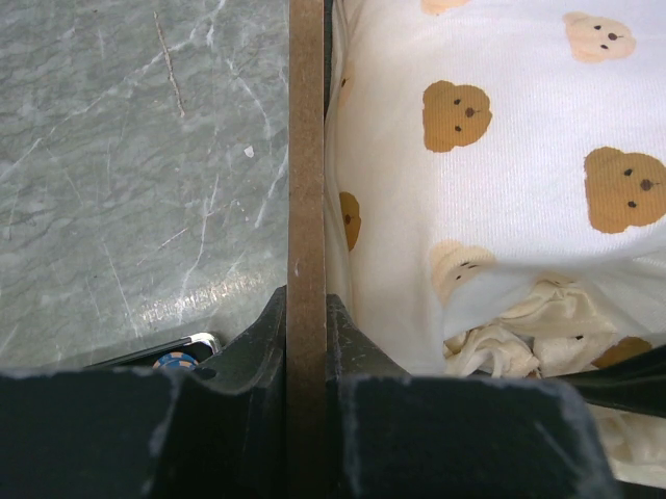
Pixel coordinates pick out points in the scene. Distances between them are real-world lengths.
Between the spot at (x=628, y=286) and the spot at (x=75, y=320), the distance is 38 centimetres.
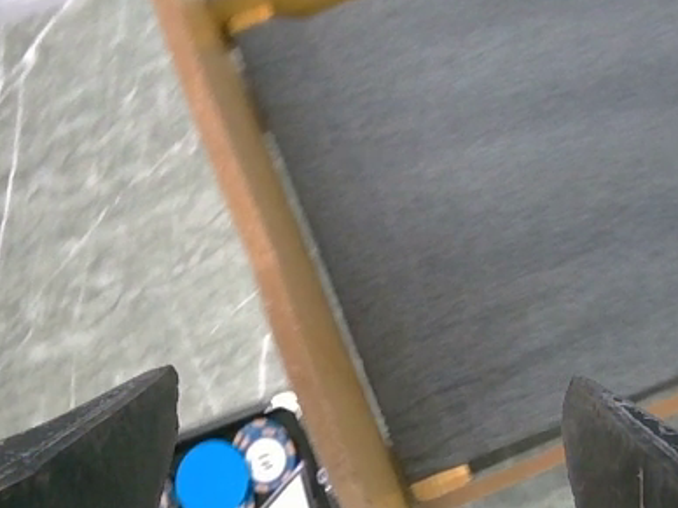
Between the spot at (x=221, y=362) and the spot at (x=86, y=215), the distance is 17 centimetres.
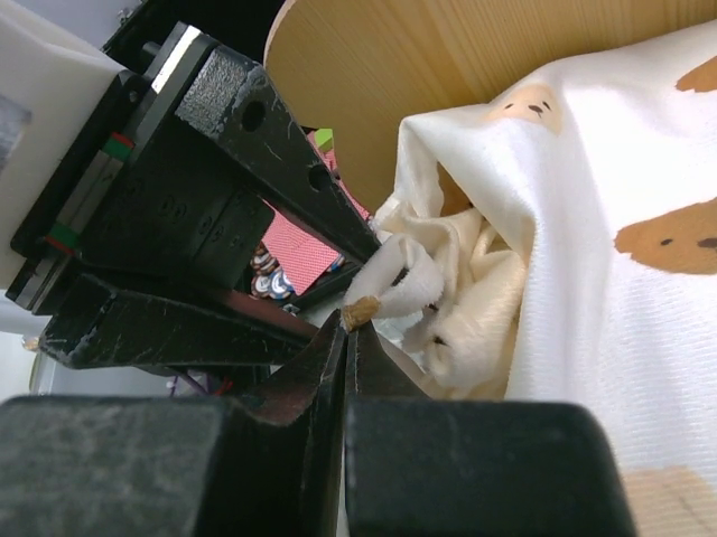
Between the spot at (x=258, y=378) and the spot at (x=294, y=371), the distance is 40 centimetres.
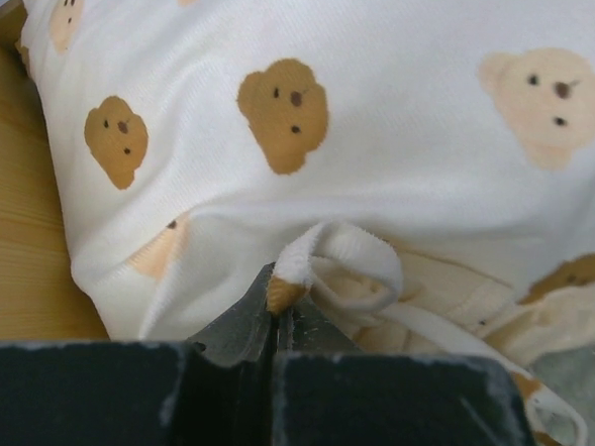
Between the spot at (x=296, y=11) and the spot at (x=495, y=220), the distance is 10 centimetres.
